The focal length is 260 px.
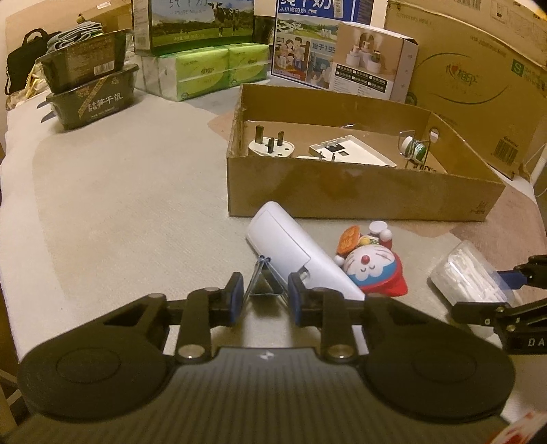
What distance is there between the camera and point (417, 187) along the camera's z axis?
8.28 inches

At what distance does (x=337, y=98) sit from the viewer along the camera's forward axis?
353mm

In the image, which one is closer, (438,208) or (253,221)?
(253,221)

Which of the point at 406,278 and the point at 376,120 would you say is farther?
the point at 376,120

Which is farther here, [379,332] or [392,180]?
[392,180]

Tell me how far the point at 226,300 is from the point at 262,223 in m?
0.10

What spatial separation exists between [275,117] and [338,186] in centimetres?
21.6

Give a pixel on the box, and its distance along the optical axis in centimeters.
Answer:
(359, 191), 21.4 centimeters

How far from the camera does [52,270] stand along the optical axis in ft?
0.56

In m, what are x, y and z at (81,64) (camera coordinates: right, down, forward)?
(-0.337, -0.277, 0.306)

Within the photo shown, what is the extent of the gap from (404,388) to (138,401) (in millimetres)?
59

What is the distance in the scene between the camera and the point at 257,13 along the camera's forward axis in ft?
1.77

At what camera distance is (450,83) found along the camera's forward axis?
1.234 feet

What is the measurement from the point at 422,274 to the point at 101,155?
41.8cm

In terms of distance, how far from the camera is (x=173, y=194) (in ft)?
0.82

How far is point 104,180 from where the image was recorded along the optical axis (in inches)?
10.35

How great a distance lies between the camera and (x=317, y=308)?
3.80 inches

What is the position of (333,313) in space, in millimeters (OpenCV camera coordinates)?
(23, 34, 82)
